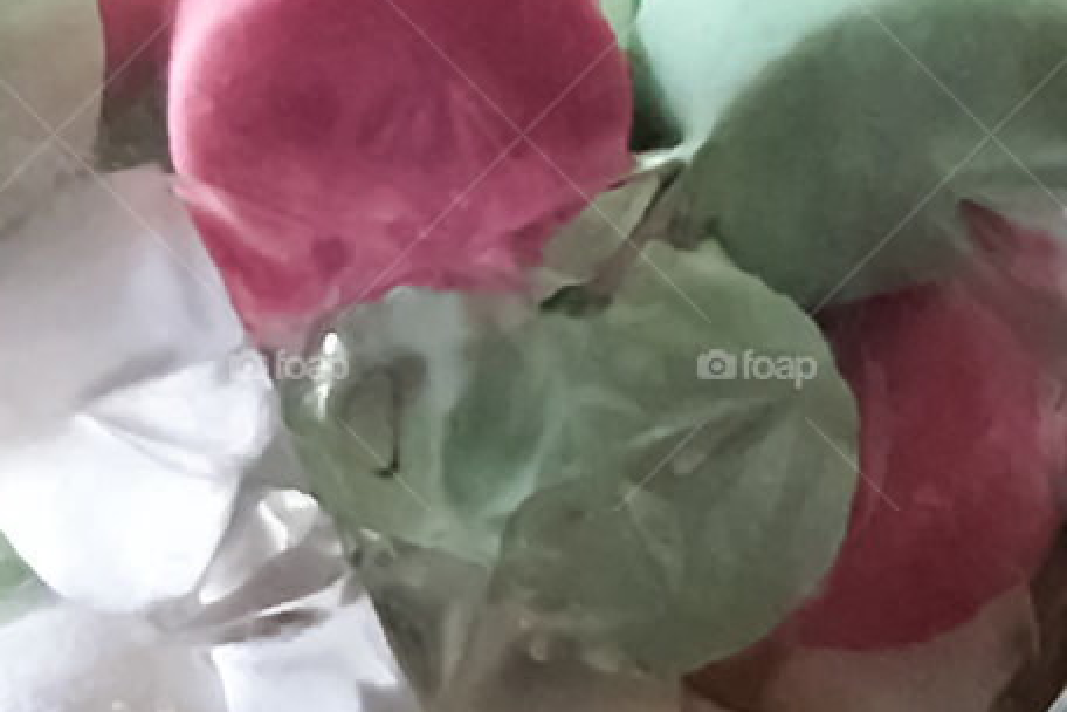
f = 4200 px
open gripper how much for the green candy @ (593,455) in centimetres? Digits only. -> 2.0
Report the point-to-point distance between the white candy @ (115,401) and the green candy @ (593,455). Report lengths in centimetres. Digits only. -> 2.4
